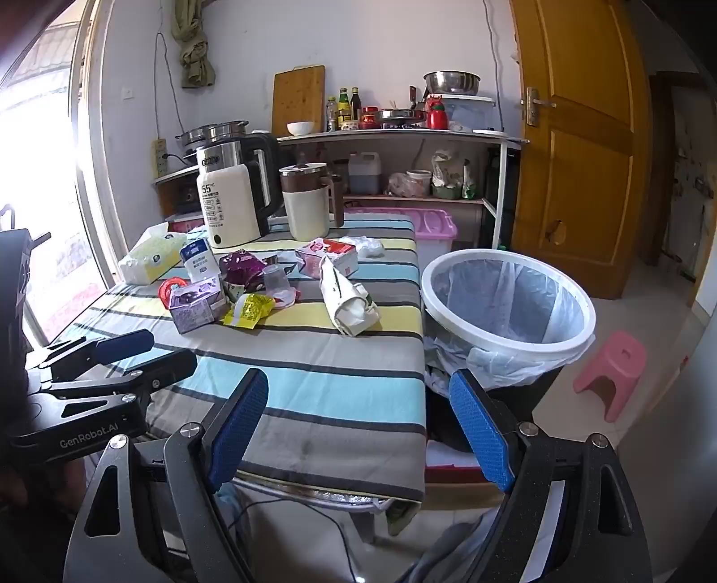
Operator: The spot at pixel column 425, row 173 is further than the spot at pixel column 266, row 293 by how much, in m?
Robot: 0.936 m
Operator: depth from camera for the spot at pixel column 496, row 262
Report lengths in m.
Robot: 0.410 m
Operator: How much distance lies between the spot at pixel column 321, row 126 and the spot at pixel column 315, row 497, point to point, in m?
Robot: 1.546 m
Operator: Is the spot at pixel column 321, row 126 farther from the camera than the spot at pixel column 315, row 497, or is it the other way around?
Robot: The spot at pixel column 321, row 126
